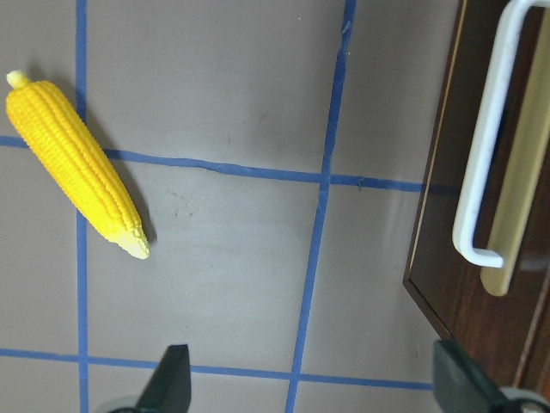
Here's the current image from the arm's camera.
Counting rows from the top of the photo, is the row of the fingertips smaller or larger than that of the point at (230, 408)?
smaller

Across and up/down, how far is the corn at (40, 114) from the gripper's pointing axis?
left: 21.3 centimeters, then up: 11.6 centimeters

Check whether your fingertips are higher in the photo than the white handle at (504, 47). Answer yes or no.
no

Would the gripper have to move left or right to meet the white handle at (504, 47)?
right

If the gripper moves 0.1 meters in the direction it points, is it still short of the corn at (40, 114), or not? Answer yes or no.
yes

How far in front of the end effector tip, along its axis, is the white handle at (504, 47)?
9.0 centimeters

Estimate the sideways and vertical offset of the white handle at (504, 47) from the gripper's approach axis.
right: 12.0 centimeters, then up: 14.2 centimeters

